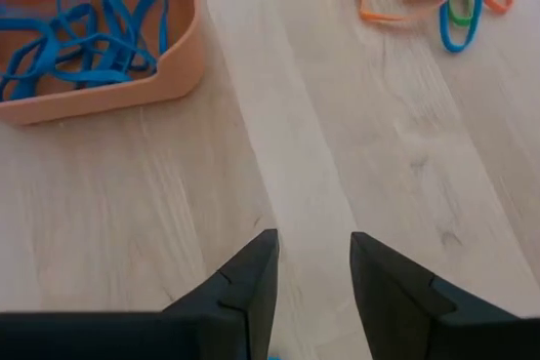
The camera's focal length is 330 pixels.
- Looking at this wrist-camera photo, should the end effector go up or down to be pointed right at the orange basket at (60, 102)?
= up
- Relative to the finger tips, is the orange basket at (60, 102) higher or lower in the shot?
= higher
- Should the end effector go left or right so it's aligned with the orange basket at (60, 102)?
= left
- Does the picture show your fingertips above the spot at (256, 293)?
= yes
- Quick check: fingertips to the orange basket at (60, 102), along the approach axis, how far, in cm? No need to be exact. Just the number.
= 9
